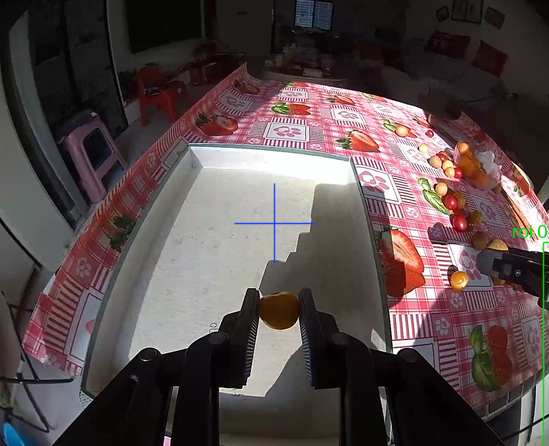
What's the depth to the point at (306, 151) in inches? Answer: 10.2
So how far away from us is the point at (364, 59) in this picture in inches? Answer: 107.8
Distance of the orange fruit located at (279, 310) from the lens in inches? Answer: 4.3
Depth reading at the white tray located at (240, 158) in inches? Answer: 10.6
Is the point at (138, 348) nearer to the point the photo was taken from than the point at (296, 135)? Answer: Yes.
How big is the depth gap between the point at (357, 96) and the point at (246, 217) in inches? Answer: 13.1
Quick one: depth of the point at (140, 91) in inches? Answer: 57.4
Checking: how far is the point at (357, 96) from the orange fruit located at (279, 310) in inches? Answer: 26.0
